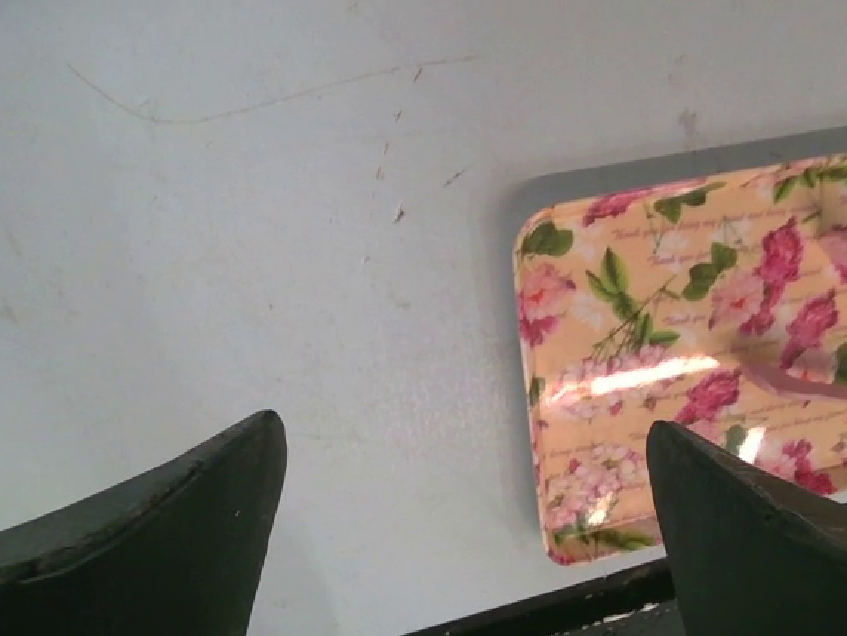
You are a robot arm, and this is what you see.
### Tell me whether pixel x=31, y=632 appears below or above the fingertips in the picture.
Pixel x=31, y=632 appears below the fingertips in the picture.

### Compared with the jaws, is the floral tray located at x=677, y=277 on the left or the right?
Right for the floral tray located at x=677, y=277.

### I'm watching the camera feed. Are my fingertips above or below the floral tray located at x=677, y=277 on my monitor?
In the photo, the fingertips are below the floral tray located at x=677, y=277.

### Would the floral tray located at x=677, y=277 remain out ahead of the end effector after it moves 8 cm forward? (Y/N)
Y

